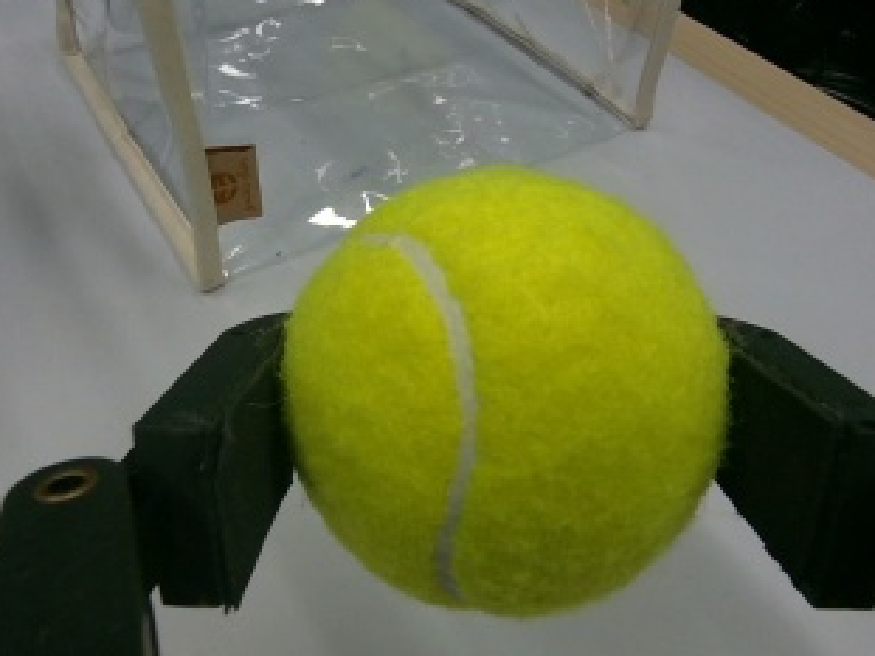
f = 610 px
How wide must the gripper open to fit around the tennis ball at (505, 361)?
Just about 5.0 cm.
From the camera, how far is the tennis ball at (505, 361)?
Roughly 5.6 cm.
